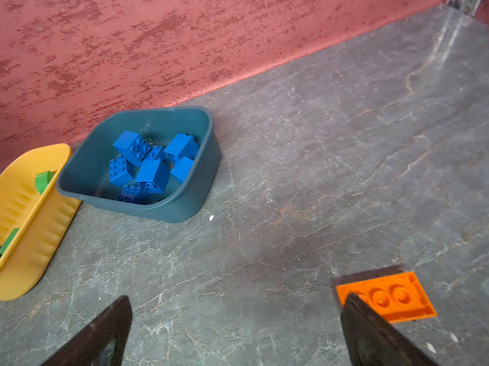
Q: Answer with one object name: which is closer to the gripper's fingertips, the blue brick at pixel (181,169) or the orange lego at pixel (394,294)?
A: The orange lego.
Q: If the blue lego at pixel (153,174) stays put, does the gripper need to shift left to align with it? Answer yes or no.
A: Yes.
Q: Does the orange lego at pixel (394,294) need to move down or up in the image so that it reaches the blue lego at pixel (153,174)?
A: Up.
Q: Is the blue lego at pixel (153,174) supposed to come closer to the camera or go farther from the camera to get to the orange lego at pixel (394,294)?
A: Closer.
